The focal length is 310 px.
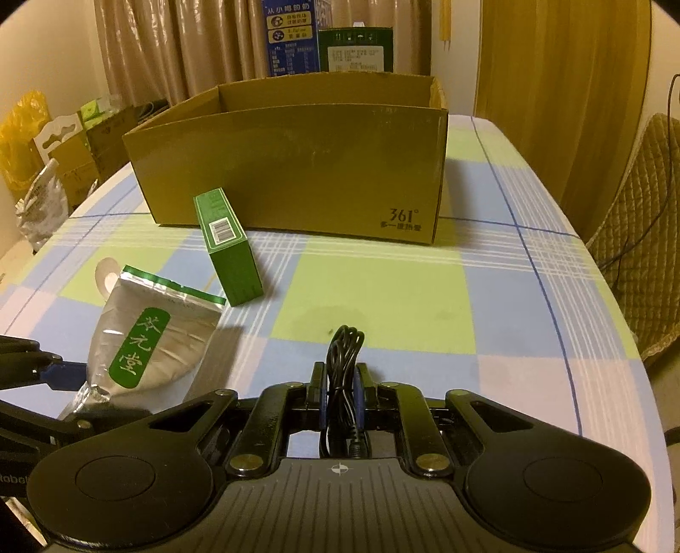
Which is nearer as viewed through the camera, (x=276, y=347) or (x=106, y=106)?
(x=276, y=347)

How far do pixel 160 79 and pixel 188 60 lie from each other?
255 millimetres

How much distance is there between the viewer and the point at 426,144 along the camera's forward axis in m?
0.216

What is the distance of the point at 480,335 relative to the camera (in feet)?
0.697

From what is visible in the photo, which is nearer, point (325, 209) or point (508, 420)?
point (508, 420)

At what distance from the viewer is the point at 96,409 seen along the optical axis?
113mm

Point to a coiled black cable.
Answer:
(342, 369)

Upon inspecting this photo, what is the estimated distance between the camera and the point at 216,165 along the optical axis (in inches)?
10.55

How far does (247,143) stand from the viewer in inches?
9.66

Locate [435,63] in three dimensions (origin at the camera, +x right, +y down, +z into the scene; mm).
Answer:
(379, -908, 965)

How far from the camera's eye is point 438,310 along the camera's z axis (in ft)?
0.762

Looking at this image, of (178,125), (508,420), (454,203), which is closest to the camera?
(508,420)

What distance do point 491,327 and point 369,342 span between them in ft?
0.305

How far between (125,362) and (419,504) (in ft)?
0.533

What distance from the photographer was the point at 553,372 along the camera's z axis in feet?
0.600

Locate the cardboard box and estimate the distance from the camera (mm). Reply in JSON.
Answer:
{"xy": [298, 161], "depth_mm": 251}

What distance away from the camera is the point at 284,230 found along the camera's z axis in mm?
316

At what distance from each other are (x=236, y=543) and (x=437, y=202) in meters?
0.264

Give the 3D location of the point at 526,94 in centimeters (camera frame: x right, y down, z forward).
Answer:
(42.4, -45.3, 52.1)
